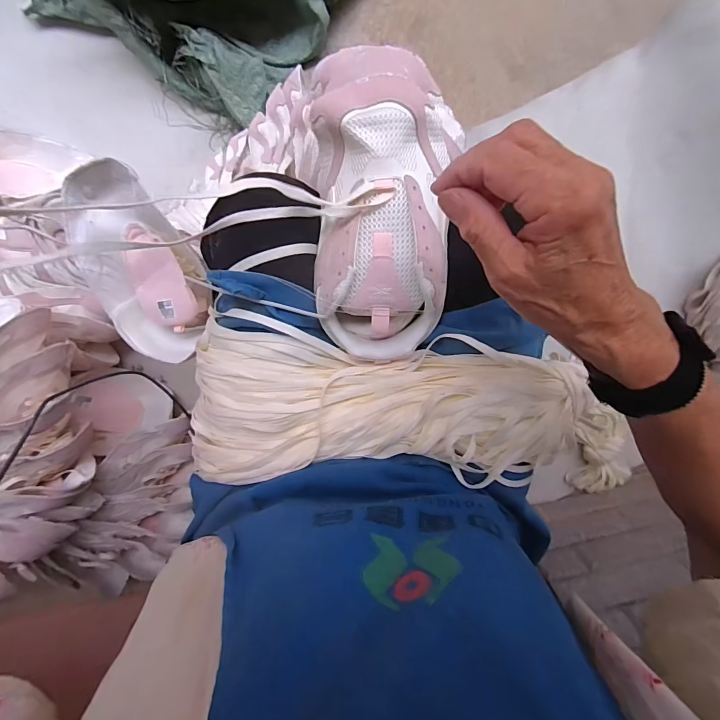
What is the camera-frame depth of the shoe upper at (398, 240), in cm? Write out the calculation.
Opposite edges: (384, 45), (394, 359)
Actual size across the line of sight ≈ 27.8 cm
Size in the image = √((394 - 384)² + (359 - 45)²) = 314 px
Focal length ≈ 380 px
Depth = focal length · actual size / size in the image = 380 · 27.8 / 314 = 33.6 cm
